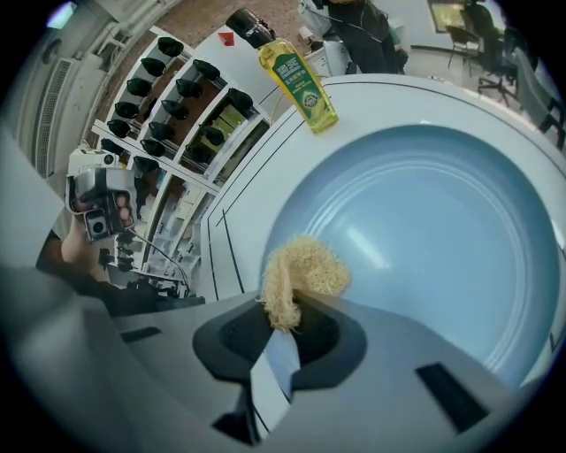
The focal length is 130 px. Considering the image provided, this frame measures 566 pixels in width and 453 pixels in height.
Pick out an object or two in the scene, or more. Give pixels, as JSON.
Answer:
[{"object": "pale blue plate", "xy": [441, 229]}]

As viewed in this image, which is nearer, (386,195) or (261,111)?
(386,195)

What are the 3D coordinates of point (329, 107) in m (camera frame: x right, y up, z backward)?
(0.070, 0.169, -0.152)

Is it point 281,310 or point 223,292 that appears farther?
point 223,292

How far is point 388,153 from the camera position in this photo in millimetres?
93

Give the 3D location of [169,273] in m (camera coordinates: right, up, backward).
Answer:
(-2.173, -0.978, -2.055)

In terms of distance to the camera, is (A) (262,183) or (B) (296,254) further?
(A) (262,183)

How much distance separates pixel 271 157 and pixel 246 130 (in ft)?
4.264

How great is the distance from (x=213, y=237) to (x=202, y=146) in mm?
1389

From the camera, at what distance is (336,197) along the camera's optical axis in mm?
126

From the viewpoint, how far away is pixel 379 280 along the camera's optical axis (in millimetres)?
87

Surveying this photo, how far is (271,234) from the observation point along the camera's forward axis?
0.131 m

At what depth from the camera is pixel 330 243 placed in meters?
0.122

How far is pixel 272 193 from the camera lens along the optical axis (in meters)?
0.214

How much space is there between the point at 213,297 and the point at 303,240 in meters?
0.231

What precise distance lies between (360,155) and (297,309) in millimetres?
140

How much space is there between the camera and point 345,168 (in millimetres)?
117

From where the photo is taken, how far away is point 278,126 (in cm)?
29.9
